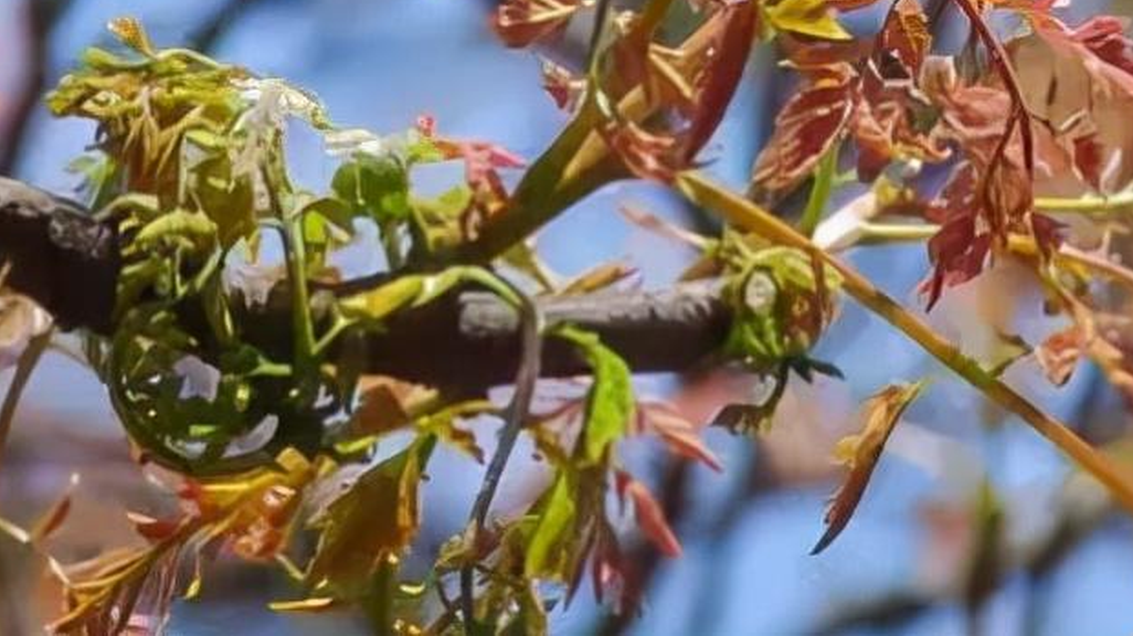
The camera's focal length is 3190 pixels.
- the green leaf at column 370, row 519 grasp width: 13 mm
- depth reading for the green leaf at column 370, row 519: 514 mm
